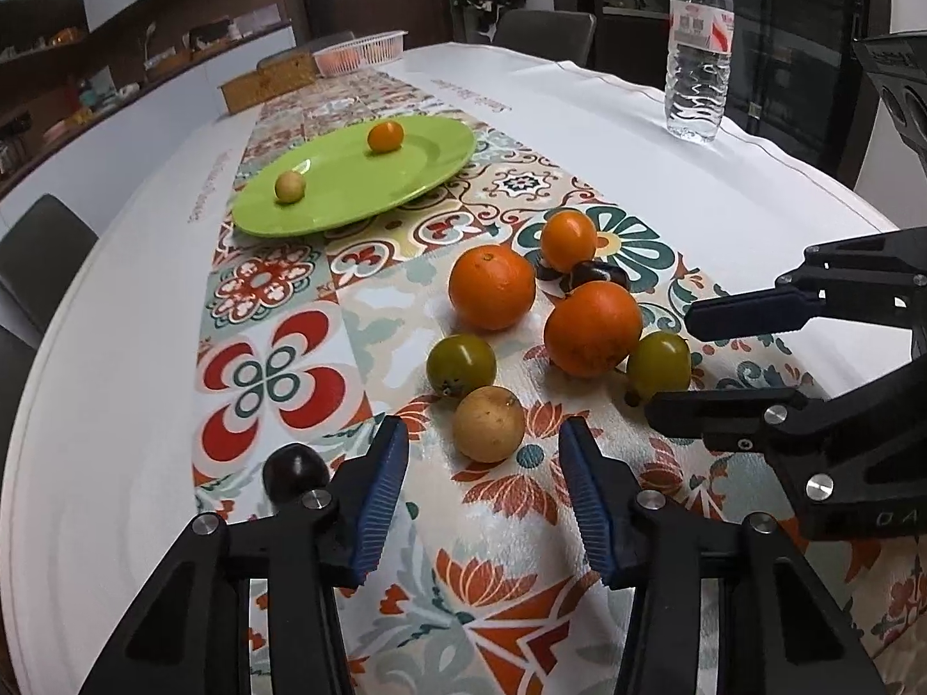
Exceeds 1 cm in width: the tan fruit?
yes

